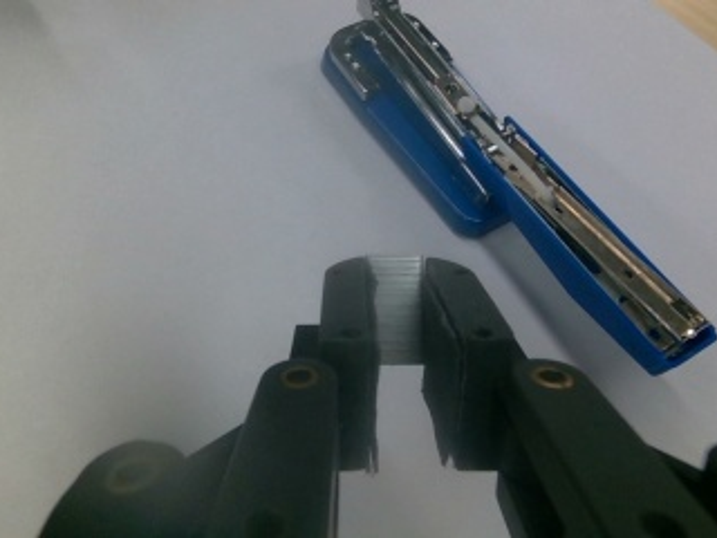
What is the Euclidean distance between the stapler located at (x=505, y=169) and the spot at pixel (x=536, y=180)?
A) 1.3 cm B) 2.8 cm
A
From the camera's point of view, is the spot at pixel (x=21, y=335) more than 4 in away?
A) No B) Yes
B
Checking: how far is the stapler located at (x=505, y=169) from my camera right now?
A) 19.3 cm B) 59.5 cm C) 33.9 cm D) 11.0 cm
A
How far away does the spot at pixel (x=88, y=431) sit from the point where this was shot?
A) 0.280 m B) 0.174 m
B
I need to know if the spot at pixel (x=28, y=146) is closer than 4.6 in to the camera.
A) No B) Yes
A
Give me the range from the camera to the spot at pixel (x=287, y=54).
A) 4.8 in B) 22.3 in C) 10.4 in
C
